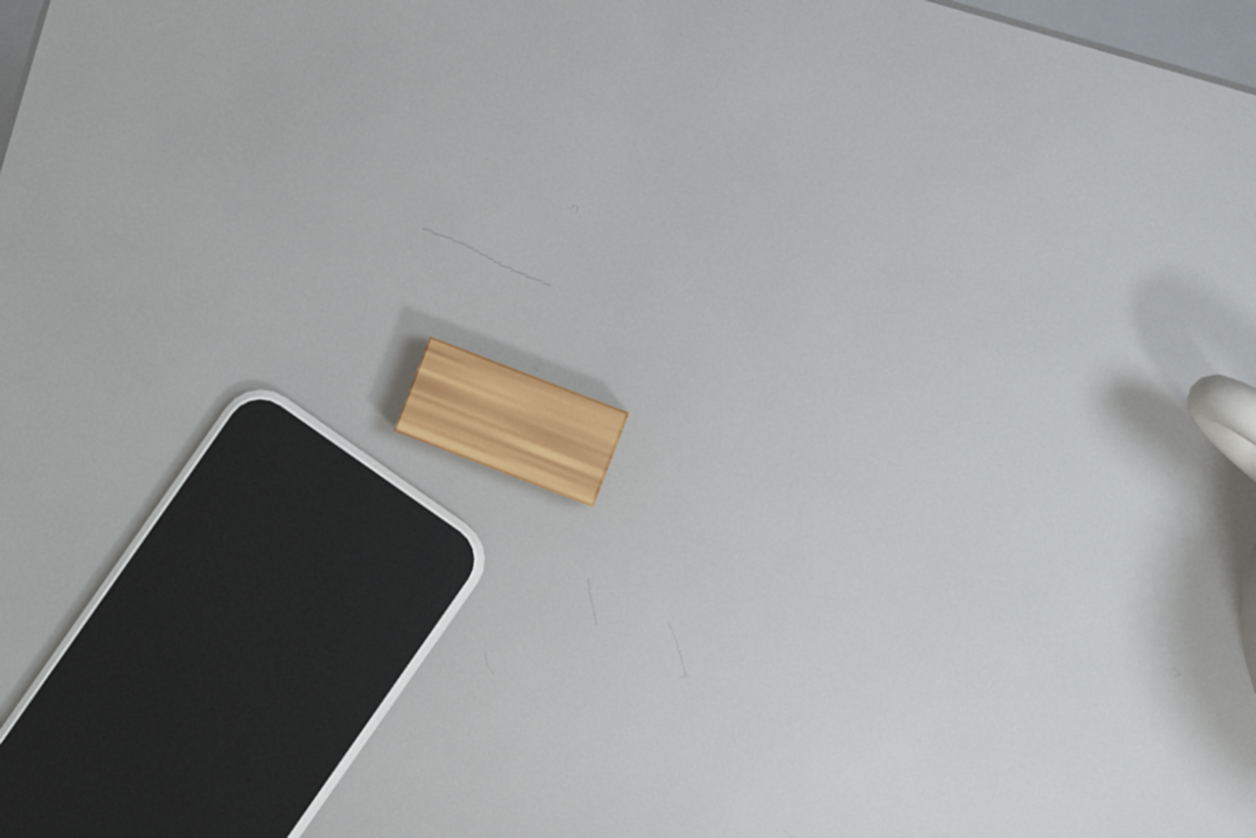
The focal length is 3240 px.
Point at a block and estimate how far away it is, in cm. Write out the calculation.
Location: (511, 421)
Endpoints: (412, 383), (611, 460)
Apparent span = sqrt((611 - 412)**2 + (460 - 383)**2) = 213 px
True span ~ 4.6 cm
Distance = focal length * true span / apparent span = 3240 * 4.6 / 213 = 70.0 cm
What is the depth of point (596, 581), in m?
0.727
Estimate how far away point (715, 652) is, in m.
0.727
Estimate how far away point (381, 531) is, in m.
0.719
